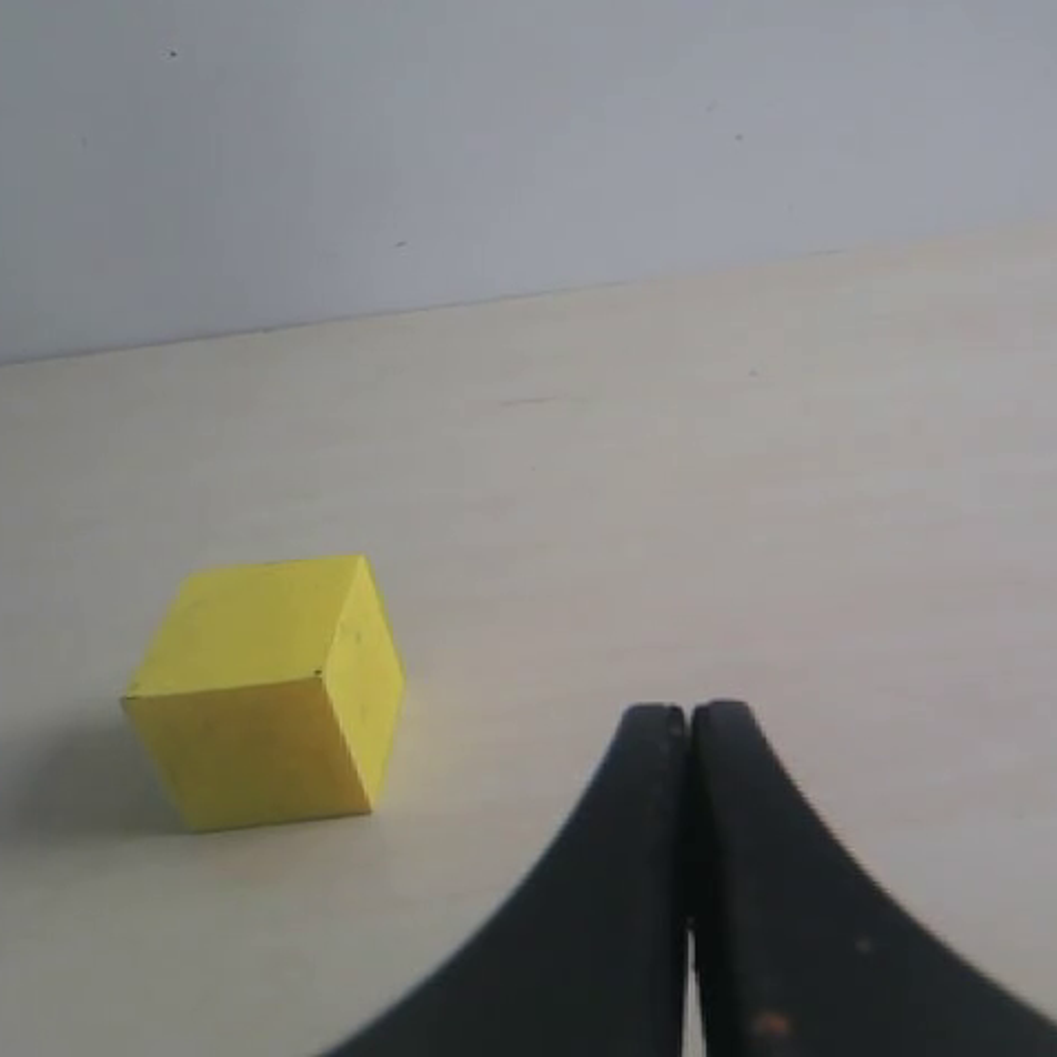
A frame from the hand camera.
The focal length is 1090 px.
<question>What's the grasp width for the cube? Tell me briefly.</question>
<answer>The physical width of the cube comes out to 8.6 cm.</answer>
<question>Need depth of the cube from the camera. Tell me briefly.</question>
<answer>The cube sits 30.7 cm from the camera.</answer>
